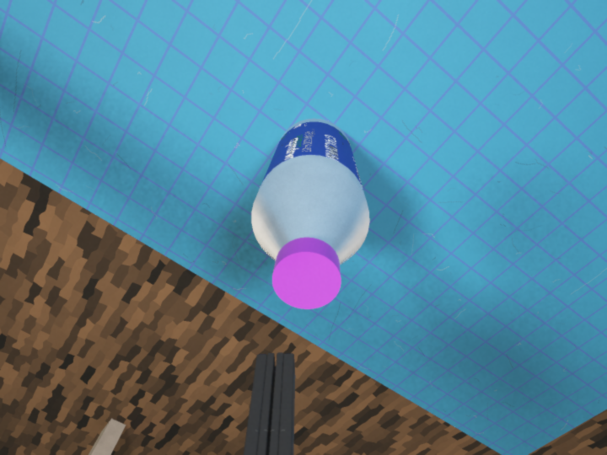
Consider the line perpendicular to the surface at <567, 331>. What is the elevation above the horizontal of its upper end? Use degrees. 90°
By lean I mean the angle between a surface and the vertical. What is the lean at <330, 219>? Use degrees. 28°
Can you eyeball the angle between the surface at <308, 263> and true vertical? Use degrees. 90°
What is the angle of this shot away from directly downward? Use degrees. 27°
